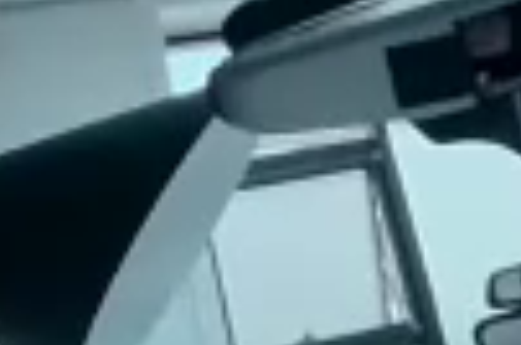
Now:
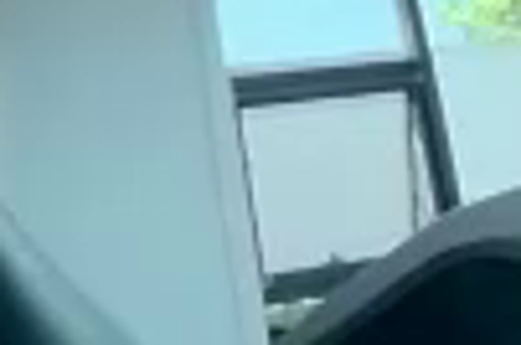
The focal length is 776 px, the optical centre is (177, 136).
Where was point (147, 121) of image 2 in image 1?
hidden
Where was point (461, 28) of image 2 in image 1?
hidden
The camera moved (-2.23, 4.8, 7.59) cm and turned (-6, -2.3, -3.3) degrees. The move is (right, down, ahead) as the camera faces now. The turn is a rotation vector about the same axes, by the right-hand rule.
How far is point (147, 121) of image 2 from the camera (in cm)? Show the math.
Match in image 1: hidden, so can't triangulate
Depth by eye ≈ 290.0 cm
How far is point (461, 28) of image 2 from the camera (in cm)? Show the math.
Match in image 1: hidden, so can't triangulate
Depth by eye ≈ 339.6 cm
